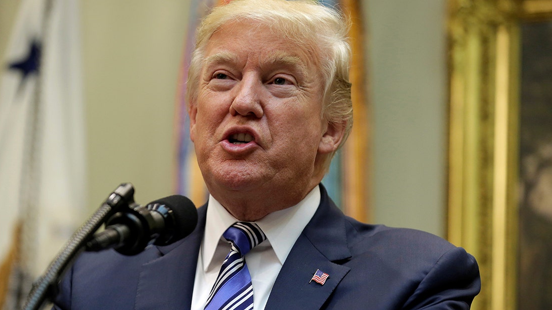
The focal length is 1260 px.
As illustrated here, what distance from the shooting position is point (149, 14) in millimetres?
9156

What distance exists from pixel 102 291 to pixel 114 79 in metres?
5.41

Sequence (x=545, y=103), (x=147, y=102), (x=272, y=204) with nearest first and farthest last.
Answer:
(x=272, y=204)
(x=545, y=103)
(x=147, y=102)

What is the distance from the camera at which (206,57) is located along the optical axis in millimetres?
4142

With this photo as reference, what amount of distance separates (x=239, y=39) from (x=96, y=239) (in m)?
1.62

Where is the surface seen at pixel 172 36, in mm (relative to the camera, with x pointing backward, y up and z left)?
(-9033, 849, 744)

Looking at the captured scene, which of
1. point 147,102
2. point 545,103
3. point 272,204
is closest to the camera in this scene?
point 272,204

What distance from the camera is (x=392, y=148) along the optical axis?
780 cm

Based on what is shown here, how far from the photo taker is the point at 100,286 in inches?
156

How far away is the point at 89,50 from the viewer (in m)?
9.29

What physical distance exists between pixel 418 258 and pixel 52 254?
426 centimetres

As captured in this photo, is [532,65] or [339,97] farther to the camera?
[532,65]

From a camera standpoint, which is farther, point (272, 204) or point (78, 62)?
point (78, 62)

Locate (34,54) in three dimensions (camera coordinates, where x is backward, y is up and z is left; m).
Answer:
(-7.80, 0.62, 1.49)

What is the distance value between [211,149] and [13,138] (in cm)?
408

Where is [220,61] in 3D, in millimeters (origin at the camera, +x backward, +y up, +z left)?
(-3942, 294, 173)

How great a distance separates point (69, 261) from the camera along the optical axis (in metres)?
2.34

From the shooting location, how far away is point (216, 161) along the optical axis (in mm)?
3730

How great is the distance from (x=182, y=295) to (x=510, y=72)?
3863 millimetres

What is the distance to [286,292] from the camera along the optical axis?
11.6 feet

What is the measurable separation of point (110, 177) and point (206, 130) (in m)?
5.44

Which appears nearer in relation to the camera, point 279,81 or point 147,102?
point 279,81

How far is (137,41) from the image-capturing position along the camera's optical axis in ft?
30.1
